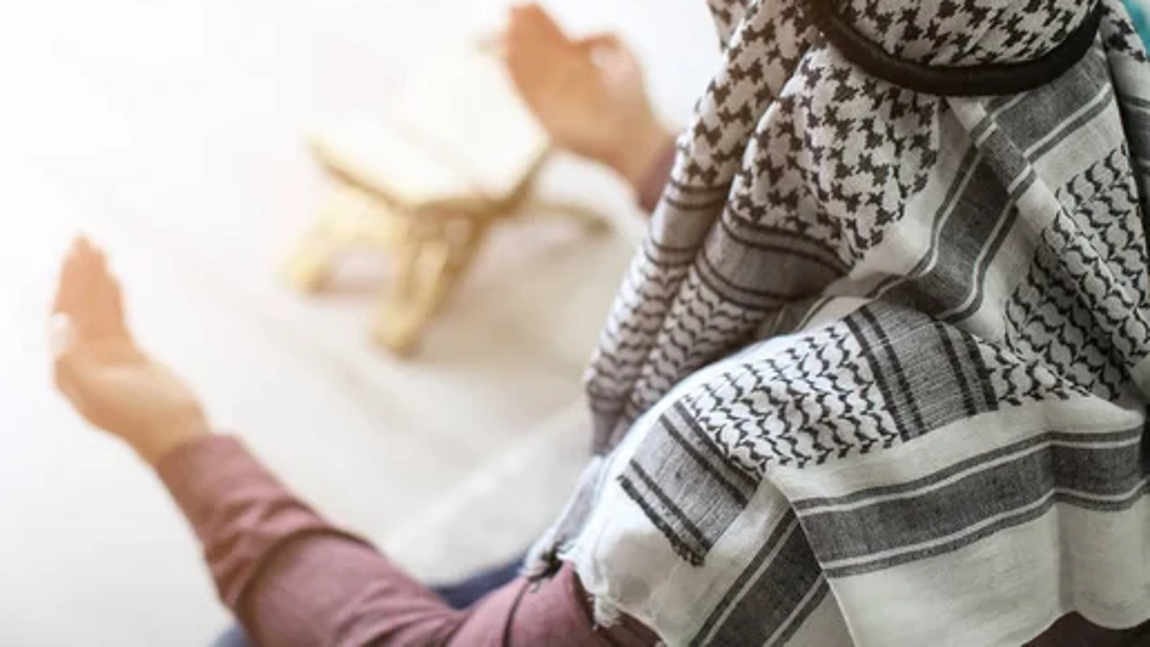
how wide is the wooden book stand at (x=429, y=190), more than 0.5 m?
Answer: no
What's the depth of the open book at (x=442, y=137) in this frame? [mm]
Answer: 2121 mm
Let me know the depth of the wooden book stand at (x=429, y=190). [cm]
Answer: 205.6 cm
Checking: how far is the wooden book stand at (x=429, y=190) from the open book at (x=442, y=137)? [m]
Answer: 0.087 m
